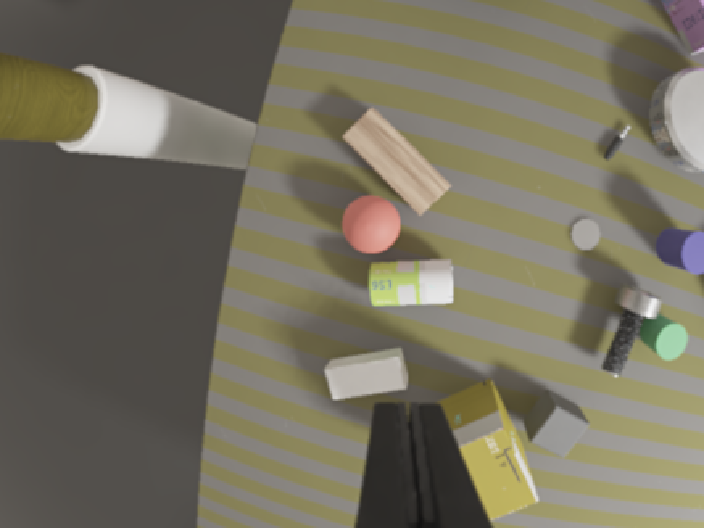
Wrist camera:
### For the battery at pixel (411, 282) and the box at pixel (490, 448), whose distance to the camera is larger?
The battery.

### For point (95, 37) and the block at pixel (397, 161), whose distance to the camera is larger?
Point (95, 37).

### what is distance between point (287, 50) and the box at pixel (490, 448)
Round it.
Roughly 14 inches.

